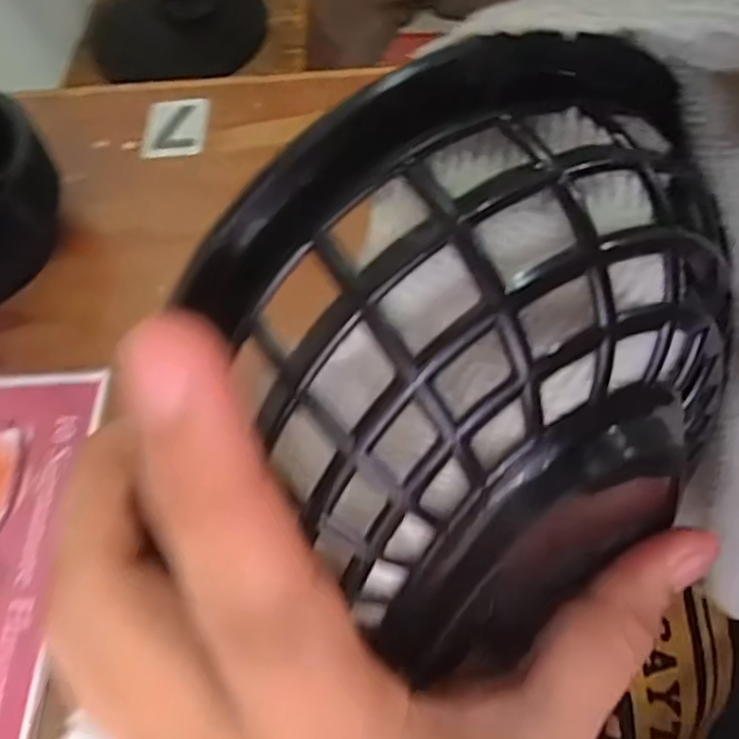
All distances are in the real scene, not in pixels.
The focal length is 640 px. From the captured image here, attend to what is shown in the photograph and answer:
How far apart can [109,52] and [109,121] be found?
0.507 metres

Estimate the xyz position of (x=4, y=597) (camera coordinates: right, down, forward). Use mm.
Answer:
(-181, 113, 318)

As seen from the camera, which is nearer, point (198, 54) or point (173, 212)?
point (173, 212)

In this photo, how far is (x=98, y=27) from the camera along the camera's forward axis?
87.4 centimetres

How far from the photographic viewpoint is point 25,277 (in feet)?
1.393

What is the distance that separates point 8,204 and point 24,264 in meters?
0.038

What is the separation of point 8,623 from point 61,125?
1.177 feet

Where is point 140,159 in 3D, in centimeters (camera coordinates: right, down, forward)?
(-17.1, -15.7, 47.8)

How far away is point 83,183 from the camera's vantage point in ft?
1.514

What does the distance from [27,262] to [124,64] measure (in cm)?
63.3

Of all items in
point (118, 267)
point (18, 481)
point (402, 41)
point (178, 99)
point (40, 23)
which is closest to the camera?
point (18, 481)

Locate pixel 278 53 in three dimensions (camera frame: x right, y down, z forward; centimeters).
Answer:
(-13.4, -46.8, 95.0)

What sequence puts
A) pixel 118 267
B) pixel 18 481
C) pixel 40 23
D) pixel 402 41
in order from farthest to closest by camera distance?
pixel 402 41
pixel 40 23
pixel 118 267
pixel 18 481

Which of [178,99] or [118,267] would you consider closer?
[118,267]

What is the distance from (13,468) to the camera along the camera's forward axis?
0.353 m

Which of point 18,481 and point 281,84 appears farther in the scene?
point 281,84

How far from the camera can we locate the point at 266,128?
1.601ft

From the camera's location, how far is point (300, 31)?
3.129 ft

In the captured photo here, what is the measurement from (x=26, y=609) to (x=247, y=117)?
36.9cm

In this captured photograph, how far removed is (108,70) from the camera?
92.3cm

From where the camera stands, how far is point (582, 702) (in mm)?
125

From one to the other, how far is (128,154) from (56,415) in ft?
0.719

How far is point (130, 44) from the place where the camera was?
0.899 m
